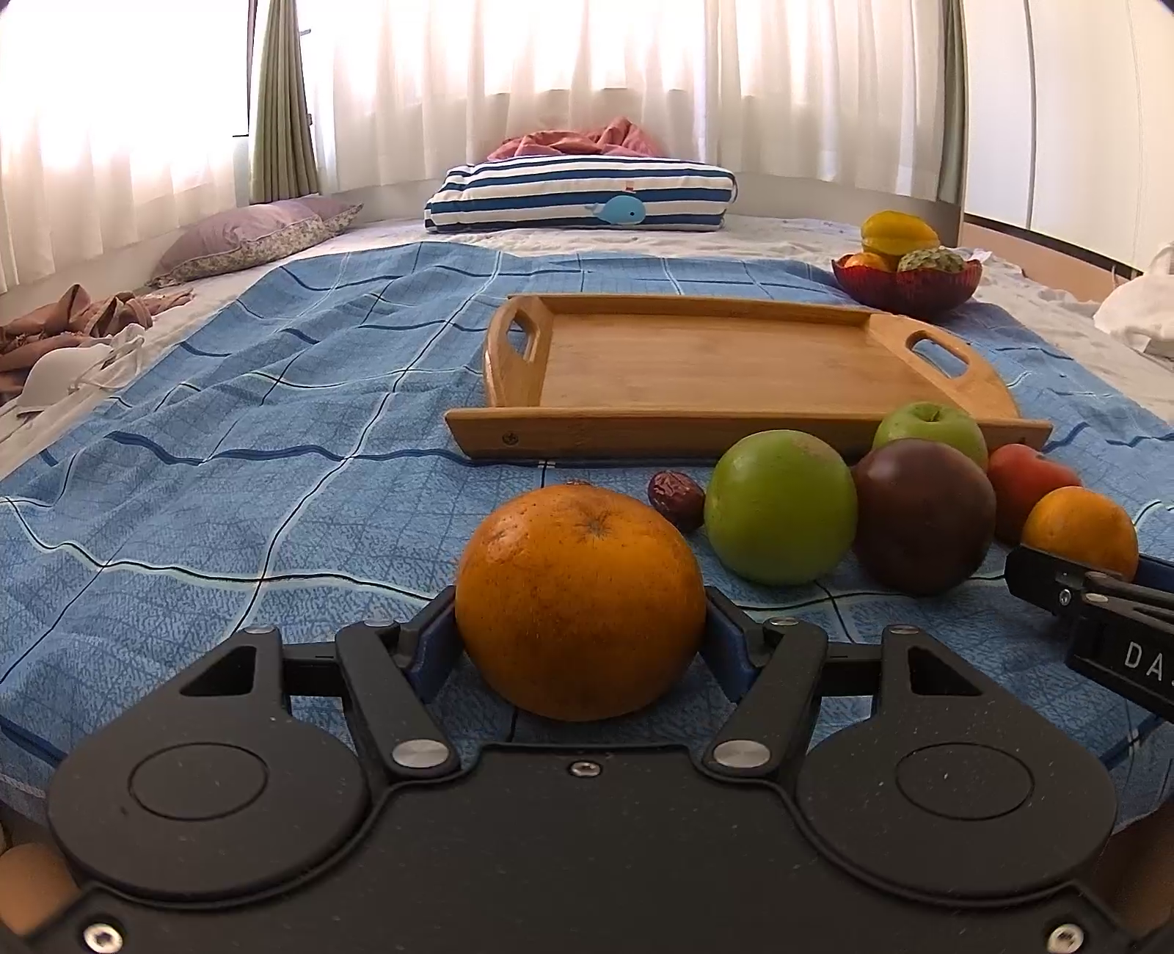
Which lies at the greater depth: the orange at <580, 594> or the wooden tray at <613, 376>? the wooden tray
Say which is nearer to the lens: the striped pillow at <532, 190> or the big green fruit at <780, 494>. the big green fruit
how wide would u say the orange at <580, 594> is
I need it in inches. 2.3 in
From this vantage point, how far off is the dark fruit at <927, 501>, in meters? 0.167 m
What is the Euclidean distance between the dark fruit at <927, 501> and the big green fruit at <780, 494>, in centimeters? 5.6 cm
